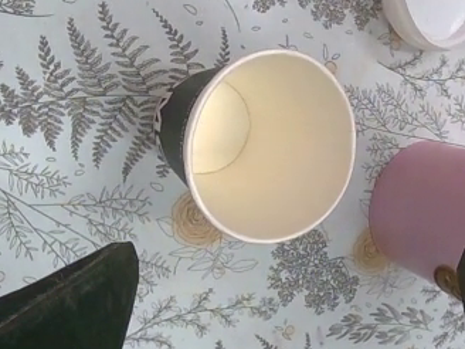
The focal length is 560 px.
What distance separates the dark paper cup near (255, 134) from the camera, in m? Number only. 0.355
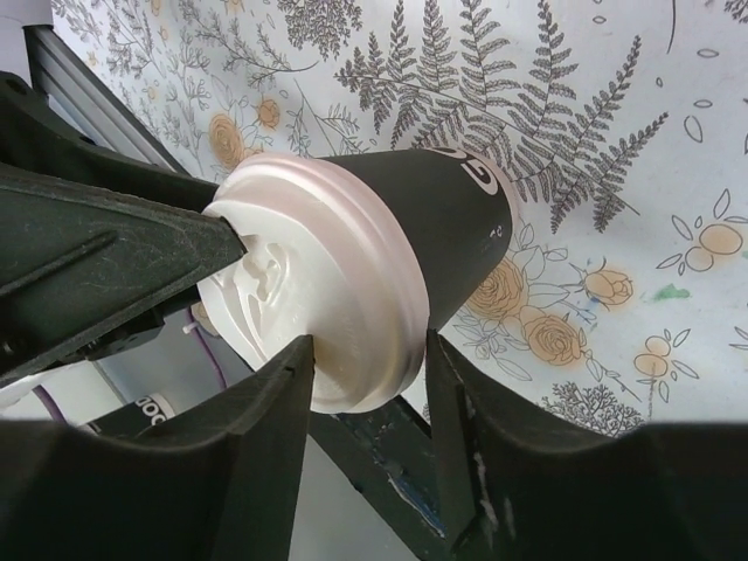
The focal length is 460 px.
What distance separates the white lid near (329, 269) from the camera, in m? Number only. 0.130
